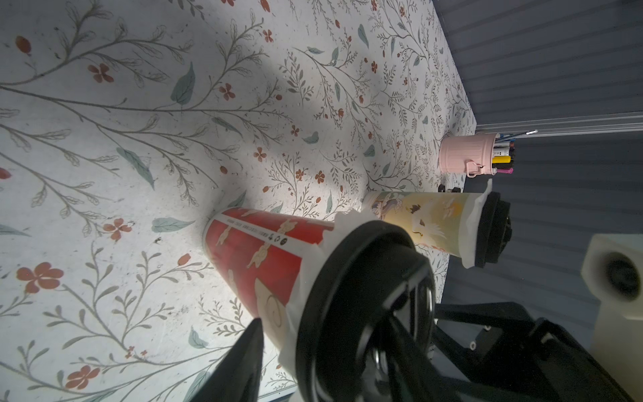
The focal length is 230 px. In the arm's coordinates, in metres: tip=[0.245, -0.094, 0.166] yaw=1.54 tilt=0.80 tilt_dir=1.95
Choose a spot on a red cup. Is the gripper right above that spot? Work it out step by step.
Red cup: pixel (255, 243)
Going straight down, the gripper lands at: (320, 328)
Error right in the image ≈ 0.003 m
Error up in the image ≈ 0.018 m
Image right, in the arm's axes = (cos(yaw), sin(yaw)) = (cos(1.54), sin(1.54)) = (0.031, 1.000)
Image up, in the arm's axes = (-sin(yaw), cos(yaw)) = (-1.000, 0.031)
Move = error right × image right + error up × image up = 0.003 × (0.031, 1.000) + 0.018 × (-1.000, 0.031) = (-0.018, 0.004) m
Goal = tip + move = (0.245, -0.094) + (-0.018, 0.004) = (0.227, -0.090) m
Length of the move = √((-0.018)² + 0.004²) = 0.018 m
Lined up (within 0.02 m)? 0.018 < 0.02, so yes
